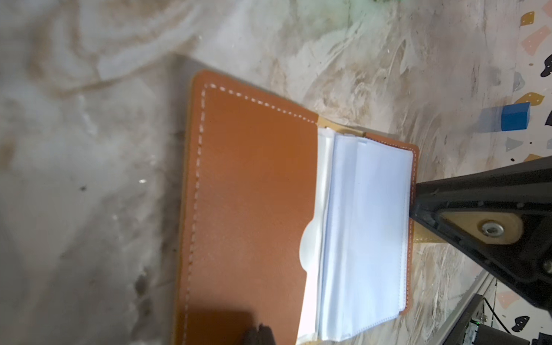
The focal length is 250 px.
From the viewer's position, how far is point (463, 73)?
0.933ft

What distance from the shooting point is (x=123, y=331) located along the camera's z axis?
0.211 ft

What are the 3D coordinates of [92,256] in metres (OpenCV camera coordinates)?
(-0.048, 0.020, 0.060)

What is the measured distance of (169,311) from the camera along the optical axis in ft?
0.24

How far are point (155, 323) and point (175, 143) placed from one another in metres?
0.05

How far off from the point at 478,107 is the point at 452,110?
0.353ft

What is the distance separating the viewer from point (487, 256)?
0.15 metres

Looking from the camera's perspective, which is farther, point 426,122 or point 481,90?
point 481,90

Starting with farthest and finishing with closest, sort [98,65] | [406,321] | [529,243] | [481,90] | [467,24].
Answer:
[481,90], [467,24], [406,321], [529,243], [98,65]

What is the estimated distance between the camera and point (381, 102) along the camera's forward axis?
165 mm

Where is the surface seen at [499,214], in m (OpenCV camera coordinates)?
(0.123, 0.023, 0.147)

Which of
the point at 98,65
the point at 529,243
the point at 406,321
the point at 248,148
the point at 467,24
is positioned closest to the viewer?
the point at 98,65

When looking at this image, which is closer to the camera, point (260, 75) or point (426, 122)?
point (260, 75)

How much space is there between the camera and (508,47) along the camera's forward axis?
450mm

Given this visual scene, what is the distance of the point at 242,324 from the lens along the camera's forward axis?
8.6 centimetres

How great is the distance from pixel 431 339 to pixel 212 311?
30.7 cm

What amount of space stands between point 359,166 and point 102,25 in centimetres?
11.2

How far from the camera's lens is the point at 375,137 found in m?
0.14

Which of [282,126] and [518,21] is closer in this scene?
[282,126]

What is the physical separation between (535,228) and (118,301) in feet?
0.65

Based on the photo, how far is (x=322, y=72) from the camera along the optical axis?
0.12m

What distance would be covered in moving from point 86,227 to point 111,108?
2.9 cm

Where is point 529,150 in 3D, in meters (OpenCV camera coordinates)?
(0.514, -0.038, 0.560)
